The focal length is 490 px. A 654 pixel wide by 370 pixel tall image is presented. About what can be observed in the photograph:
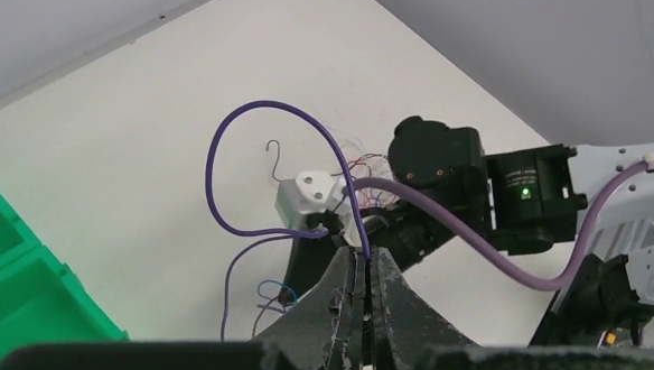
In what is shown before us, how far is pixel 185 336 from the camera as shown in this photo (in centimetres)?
55.1

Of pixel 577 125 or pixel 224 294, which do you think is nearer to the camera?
pixel 224 294

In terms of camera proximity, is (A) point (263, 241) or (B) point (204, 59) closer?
(A) point (263, 241)

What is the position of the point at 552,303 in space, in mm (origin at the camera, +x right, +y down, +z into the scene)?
(334, 175, 676)

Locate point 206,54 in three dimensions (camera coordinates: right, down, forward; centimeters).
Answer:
(-17.8, -19.4, 74.5)

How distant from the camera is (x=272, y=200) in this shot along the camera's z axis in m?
0.654

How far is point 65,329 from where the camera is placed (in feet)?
1.713

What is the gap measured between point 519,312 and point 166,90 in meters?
0.586

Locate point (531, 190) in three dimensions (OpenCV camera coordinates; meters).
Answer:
(0.161, 0.004, 0.364)

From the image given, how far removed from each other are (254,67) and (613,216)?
0.560 meters

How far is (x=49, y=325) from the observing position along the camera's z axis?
1.708ft

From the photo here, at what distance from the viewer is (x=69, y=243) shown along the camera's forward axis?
1.872 feet

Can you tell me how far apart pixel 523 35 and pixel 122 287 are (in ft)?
2.366

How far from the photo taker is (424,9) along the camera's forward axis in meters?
0.893

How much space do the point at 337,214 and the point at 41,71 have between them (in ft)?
1.688

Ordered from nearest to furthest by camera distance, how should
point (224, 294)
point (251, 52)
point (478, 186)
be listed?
point (478, 186) < point (224, 294) < point (251, 52)

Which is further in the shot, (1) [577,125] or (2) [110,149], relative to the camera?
(1) [577,125]

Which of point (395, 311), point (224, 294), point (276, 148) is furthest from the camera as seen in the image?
point (276, 148)

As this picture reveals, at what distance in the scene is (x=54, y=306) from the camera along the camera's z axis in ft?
1.740

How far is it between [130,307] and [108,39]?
38.8 cm

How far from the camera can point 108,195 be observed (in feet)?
1.989

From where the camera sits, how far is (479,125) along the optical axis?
808mm

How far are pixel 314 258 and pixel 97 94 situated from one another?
1.326 ft
